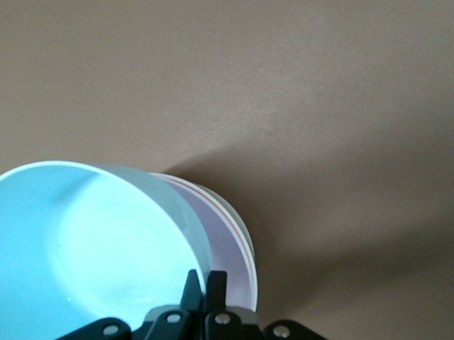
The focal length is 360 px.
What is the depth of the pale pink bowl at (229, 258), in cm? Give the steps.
Actual size ≈ 8.3 cm
Edges: (190, 182), (257, 301)
Apparent size = sqrt((257 - 190)^2 + (301 - 182)^2) = 137 px
Distance from the camera = focal length * actual size / apparent size = 360 * 8.3 / 137 = 21.8 cm
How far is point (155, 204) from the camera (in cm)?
14.1
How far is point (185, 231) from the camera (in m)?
0.145
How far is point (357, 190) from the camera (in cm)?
21.3
